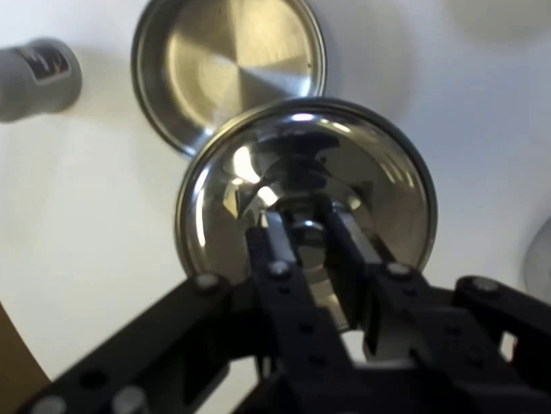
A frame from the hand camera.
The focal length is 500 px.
**Question:** Figure out whether the spot at [250, 87] or the spot at [400, 153] is nearer the camera.
**Answer:** The spot at [400, 153]

**Question:** When you look at this picture and think about how far things are from the camera, which would you say is nearer, the spot at [9, 87] or the spot at [310, 150]?
**Answer:** The spot at [310, 150]

**Question:** Does the gap between the lens and the low two-handled steel bowl near [228, 51] exceed 37 cm? Yes or no?
**Answer:** No

